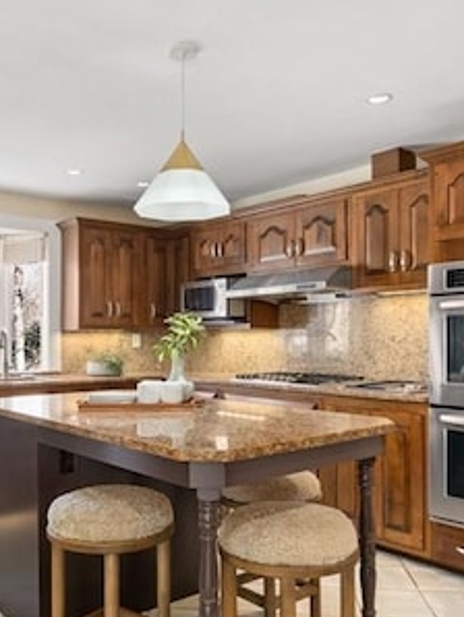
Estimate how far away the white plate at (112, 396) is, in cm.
280.3
